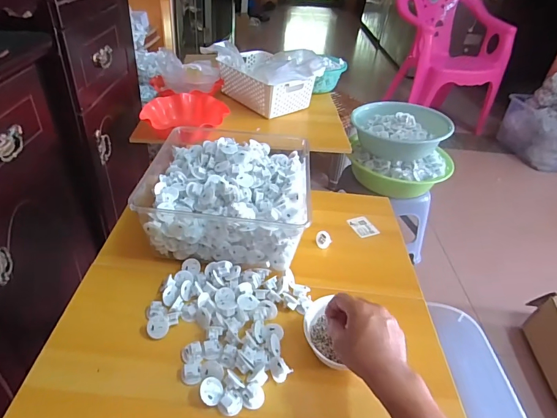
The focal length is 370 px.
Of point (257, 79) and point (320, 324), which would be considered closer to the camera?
point (320, 324)

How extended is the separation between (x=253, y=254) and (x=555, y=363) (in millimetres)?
924

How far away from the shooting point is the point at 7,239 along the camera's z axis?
0.61 meters

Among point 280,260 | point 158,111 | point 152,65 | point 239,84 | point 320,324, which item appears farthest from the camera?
point 152,65

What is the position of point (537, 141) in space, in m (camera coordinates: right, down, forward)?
(1.216, -0.326, 1.844)

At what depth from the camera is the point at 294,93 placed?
1.05 meters

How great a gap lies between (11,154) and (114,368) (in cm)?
38.3

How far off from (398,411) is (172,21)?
187.9 cm

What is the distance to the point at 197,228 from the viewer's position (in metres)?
0.63

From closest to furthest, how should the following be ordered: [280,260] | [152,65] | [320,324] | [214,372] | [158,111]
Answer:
[214,372]
[320,324]
[280,260]
[158,111]
[152,65]

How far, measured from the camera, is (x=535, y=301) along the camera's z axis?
3.861 ft

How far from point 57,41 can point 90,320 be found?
504 millimetres

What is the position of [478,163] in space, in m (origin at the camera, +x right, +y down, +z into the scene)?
(0.989, -0.232, 1.916)

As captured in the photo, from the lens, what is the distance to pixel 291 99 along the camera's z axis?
1.06 meters

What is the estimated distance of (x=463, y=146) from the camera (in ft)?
6.75

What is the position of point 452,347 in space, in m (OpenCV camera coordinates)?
(0.420, 0.334, 0.962)

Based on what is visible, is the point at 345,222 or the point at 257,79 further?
the point at 257,79

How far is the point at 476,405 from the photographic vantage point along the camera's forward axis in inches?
34.71

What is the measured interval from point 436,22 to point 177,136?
6.033 feet

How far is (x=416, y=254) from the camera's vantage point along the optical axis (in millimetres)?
1354

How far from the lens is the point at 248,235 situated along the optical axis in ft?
2.02

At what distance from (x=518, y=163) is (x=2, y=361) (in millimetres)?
2118

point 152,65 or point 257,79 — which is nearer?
point 257,79
